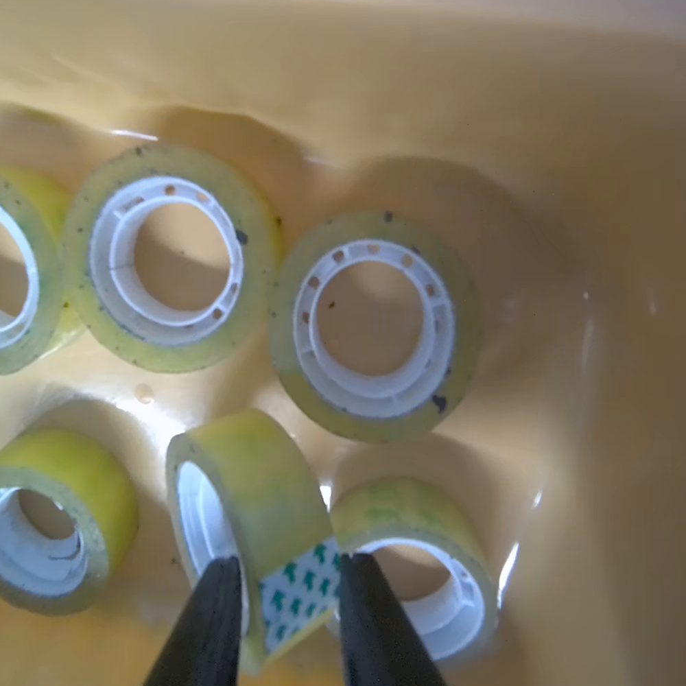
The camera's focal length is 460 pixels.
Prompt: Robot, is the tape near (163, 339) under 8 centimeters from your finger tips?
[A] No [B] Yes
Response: [B]

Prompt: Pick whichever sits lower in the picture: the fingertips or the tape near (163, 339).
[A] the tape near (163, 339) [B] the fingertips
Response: [B]

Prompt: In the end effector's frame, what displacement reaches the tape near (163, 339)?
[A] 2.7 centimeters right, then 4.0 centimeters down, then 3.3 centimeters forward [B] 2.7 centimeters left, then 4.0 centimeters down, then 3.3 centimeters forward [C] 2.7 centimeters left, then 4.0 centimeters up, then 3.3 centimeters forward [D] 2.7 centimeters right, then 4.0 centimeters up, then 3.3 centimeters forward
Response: [C]

